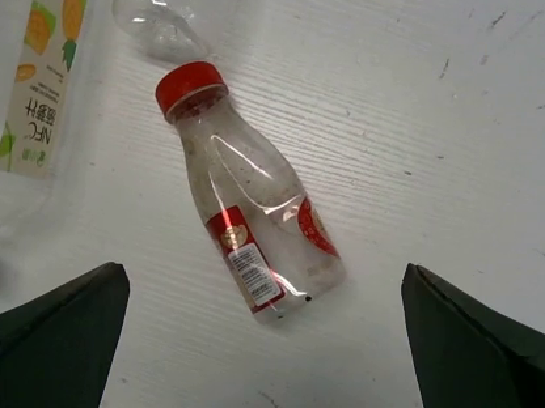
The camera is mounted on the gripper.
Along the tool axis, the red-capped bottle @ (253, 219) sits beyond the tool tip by 8.8 centimetres.
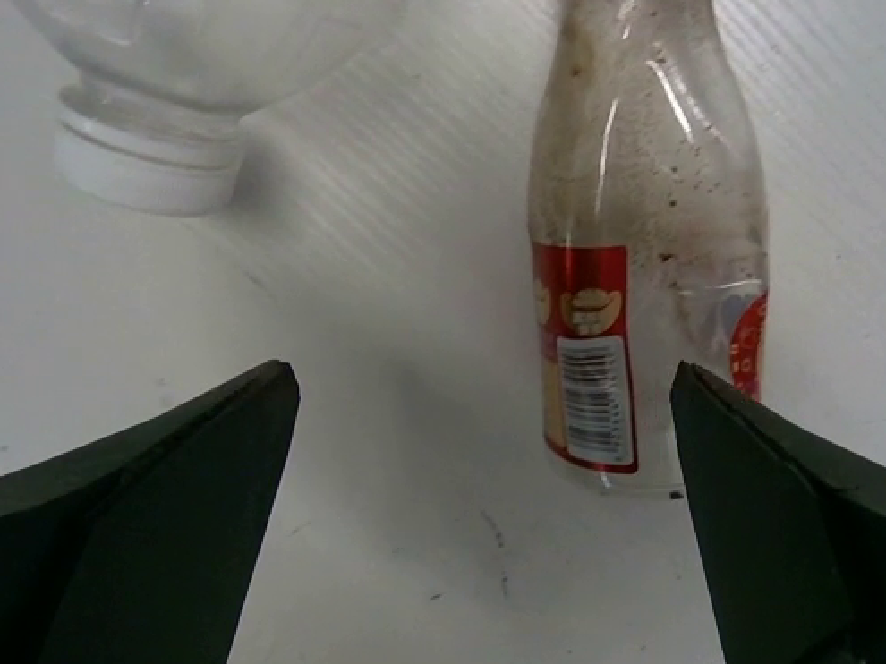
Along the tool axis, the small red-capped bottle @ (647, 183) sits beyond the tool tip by 3.9 centimetres.
